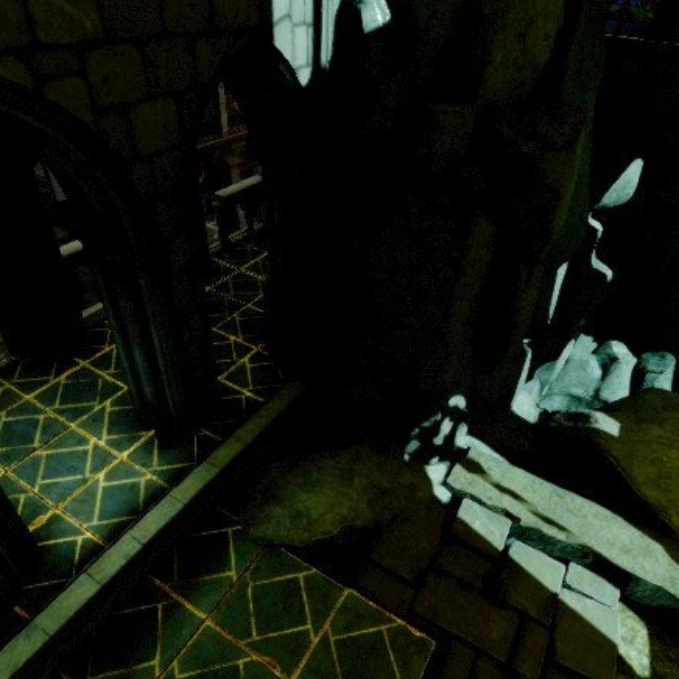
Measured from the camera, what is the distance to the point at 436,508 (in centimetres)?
680

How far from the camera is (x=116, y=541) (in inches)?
230

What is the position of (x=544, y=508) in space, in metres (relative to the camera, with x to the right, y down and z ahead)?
(2.81, 2.32, 6.67)

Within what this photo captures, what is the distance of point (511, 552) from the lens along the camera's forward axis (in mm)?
6251

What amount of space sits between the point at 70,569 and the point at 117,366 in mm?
3469

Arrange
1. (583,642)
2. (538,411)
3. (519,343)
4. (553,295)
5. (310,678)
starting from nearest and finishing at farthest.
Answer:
(310,678)
(583,642)
(519,343)
(538,411)
(553,295)

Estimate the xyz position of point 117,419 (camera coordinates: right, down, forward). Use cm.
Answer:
(-322, 118, 737)

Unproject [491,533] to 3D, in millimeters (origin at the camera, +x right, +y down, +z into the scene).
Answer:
(2023, 2582, 6477)

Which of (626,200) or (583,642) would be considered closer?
(583,642)

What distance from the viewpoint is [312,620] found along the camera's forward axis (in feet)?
18.1

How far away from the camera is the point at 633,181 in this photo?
1470 centimetres

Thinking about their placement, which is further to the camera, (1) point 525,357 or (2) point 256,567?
(1) point 525,357

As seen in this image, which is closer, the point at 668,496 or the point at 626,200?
the point at 668,496

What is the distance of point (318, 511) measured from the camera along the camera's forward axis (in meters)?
6.54

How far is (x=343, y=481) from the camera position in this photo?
6.92 metres

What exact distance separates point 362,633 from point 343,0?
7502mm

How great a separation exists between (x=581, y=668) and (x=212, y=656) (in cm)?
399

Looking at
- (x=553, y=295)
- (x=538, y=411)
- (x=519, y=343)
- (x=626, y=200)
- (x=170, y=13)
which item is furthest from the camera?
(x=626, y=200)

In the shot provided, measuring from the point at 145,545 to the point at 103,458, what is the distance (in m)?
1.65

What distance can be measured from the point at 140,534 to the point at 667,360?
683 inches

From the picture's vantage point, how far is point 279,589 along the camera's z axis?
580cm

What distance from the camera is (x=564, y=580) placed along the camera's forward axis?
6127 millimetres

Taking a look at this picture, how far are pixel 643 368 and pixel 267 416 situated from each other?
15066 millimetres
